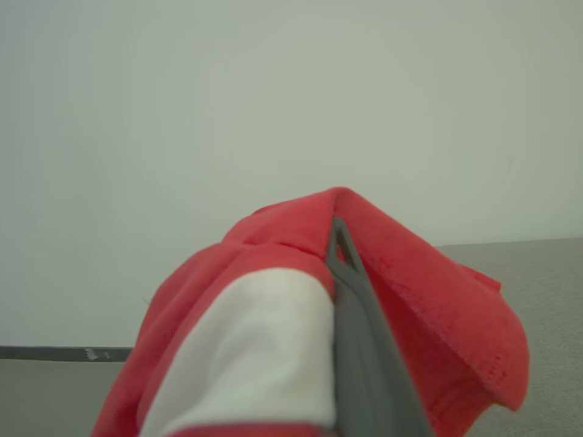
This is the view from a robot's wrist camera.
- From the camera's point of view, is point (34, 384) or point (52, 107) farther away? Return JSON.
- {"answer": "point (34, 384)"}
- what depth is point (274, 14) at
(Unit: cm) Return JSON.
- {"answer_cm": 45.7}
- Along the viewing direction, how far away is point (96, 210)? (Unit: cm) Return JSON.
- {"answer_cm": 61.8}
